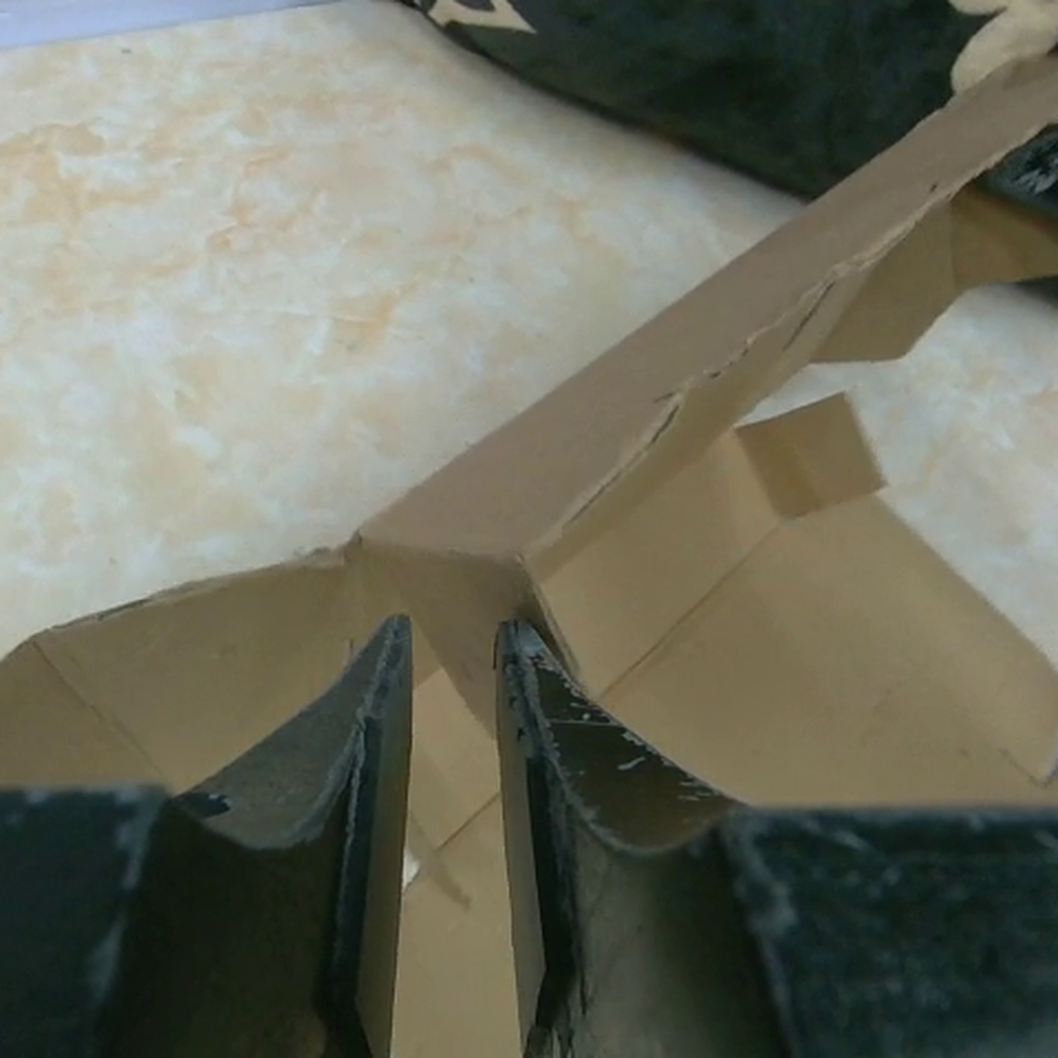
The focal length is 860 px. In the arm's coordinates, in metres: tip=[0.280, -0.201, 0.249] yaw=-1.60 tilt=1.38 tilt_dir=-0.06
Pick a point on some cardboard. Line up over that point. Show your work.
Cardboard: at (708, 563)
Where the gripper would land: (366, 850)
Offset right in the image ≈ 0.163 m
Offset up in the image ≈ 0.142 m
Image right, in the arm's axes = (cos(yaw), sin(yaw)) = (cos(-1.60), sin(-1.60)) = (-0.029, -1.000)
Image up, in the arm's axes = (-sin(yaw), cos(yaw)) = (1.000, -0.029)
Move = offset right · image right + offset up · image up = 0.163 · (-0.029, -1.000) + 0.142 · (1.000, -0.029) = (0.137, -0.167) m
Target = tip + move = (0.280, -0.201) + (0.137, -0.167) = (0.417, -0.368) m
Length of the move = √(0.137² + (-0.167)²) = 0.216 m
Already lined up (within 0.02 m)? 0.216 ≥ 0.02, so no
